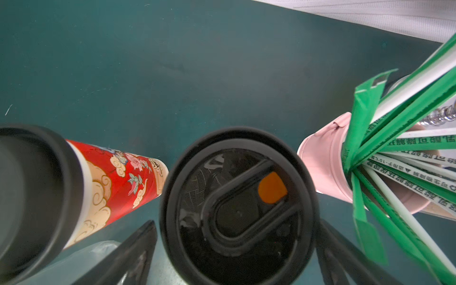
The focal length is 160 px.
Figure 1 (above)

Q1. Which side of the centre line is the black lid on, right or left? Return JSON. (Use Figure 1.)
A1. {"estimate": "left"}

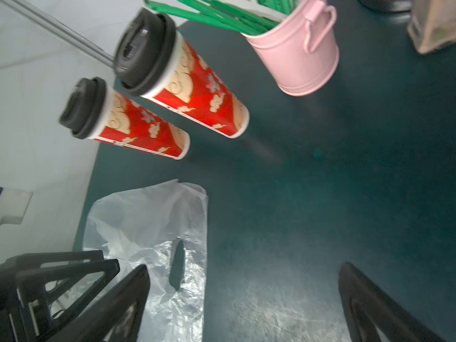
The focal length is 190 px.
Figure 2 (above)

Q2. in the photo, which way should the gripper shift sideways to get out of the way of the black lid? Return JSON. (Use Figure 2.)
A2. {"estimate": "right"}

